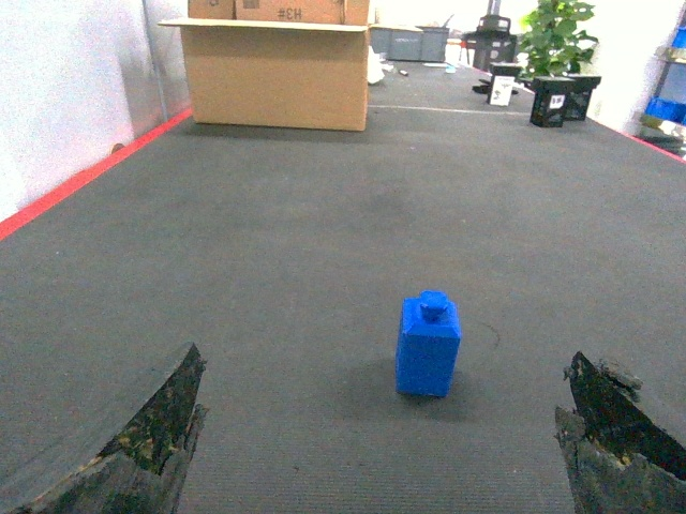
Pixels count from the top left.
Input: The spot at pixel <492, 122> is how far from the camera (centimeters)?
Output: ~130.8 cm
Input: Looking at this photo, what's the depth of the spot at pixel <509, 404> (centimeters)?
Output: ~36.7 cm
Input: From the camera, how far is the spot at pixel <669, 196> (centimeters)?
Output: ~82.6 cm
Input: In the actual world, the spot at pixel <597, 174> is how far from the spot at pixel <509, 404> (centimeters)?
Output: ~75.5 cm
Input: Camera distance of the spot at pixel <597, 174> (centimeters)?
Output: ~92.7 cm
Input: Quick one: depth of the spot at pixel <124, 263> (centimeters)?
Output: ~53.6 cm
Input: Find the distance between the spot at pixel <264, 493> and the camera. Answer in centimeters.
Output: ~29.6 cm
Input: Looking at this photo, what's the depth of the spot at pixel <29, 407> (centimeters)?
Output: ~34.7 cm
